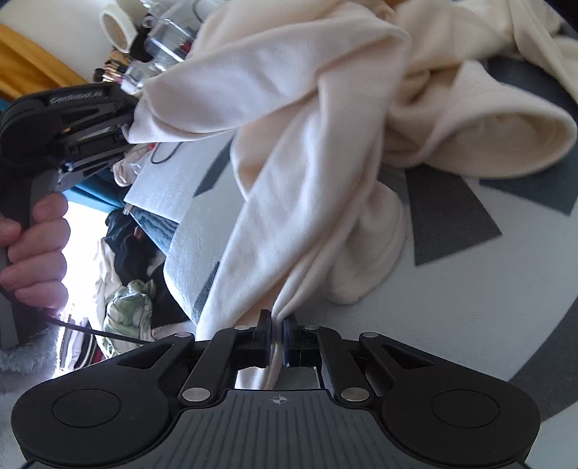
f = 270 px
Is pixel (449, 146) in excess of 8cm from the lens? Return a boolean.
True
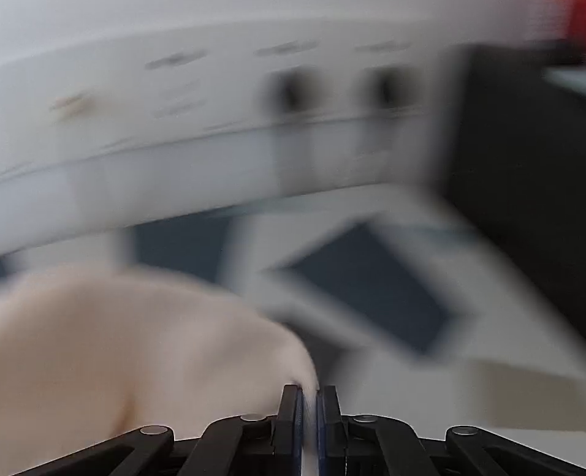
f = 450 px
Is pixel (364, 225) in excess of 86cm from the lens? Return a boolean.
False
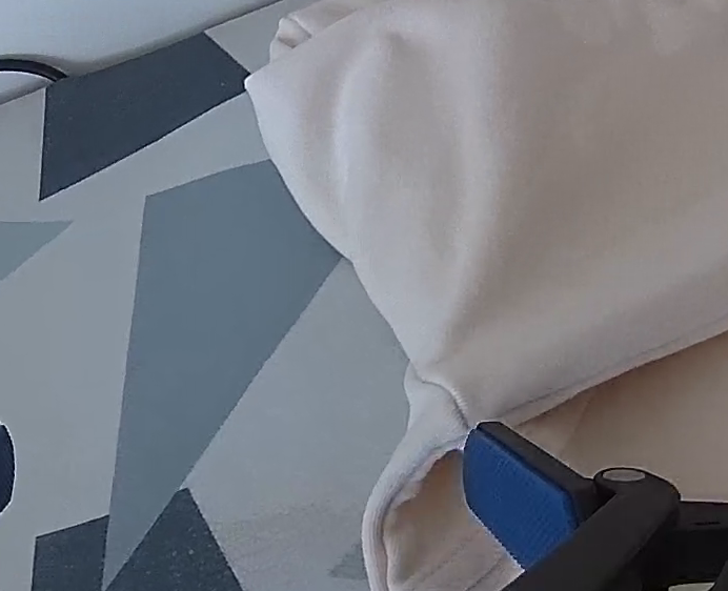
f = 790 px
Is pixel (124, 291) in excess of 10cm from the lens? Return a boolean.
True
